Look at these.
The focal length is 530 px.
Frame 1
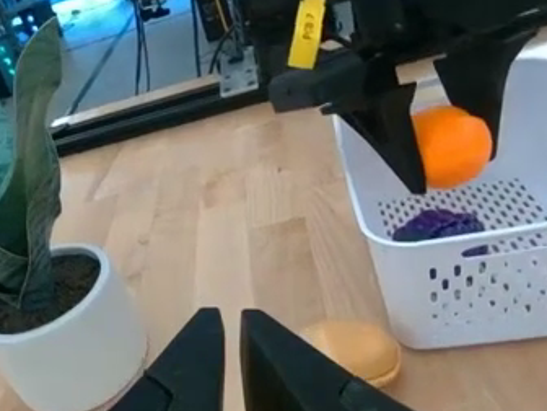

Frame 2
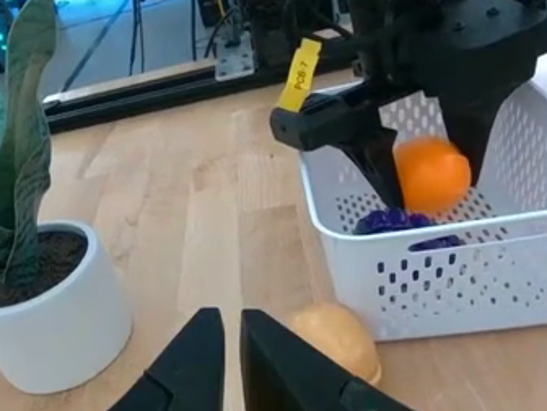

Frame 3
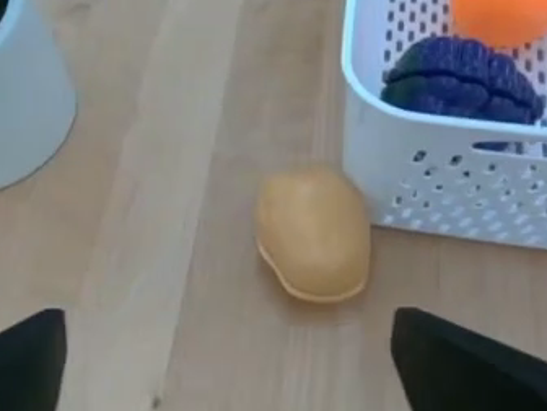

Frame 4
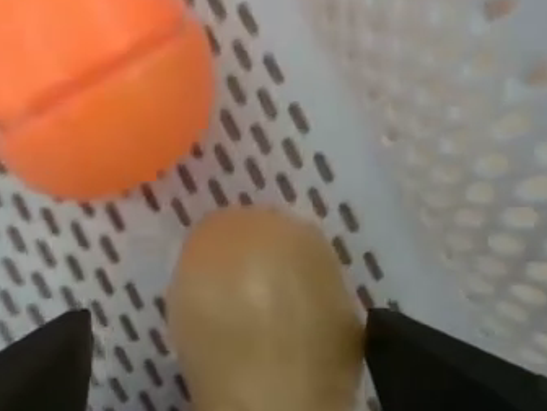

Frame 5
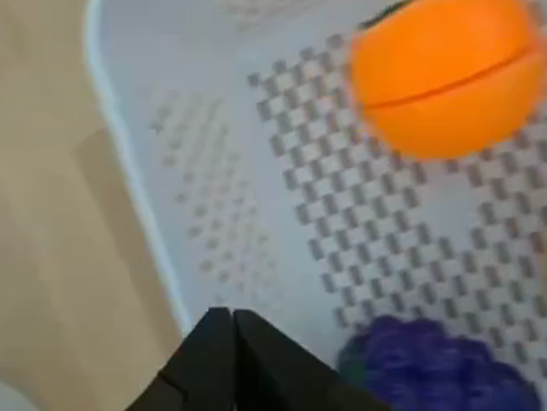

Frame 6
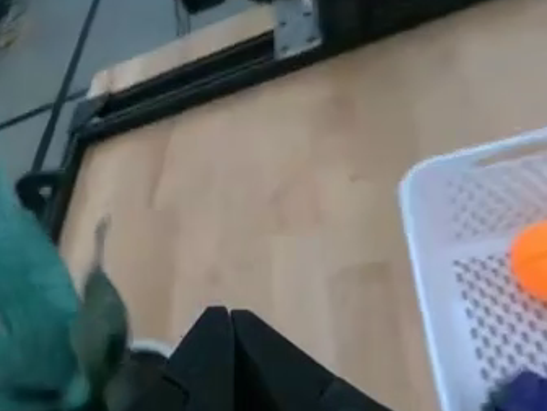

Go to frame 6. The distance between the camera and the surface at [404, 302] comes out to 388 mm.
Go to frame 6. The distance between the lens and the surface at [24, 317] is 290 mm.
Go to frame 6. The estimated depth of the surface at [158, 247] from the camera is 508 mm.
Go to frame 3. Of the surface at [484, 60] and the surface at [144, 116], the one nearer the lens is the surface at [484, 60].
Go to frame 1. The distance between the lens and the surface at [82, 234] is 514 mm.
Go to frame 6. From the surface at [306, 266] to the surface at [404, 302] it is 83 mm.
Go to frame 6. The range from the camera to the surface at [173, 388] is 69 mm.
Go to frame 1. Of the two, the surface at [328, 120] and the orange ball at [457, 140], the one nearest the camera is the orange ball at [457, 140].
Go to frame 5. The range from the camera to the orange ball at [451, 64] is 147 mm.
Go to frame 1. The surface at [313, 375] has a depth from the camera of 75 mm.
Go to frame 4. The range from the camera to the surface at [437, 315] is 138 mm.
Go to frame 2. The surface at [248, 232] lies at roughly 429 mm from the camera.
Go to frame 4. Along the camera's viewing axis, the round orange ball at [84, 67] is 88 mm out.
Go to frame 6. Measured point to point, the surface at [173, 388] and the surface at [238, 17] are 683 mm apart.
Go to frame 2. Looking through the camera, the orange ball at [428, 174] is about 365 mm away.
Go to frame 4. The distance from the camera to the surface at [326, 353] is 110 mm.
